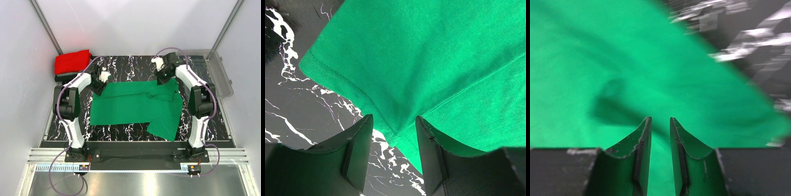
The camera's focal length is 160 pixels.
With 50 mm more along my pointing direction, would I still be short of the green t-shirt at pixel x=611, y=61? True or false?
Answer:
True
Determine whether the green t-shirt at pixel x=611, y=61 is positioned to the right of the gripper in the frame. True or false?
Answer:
False
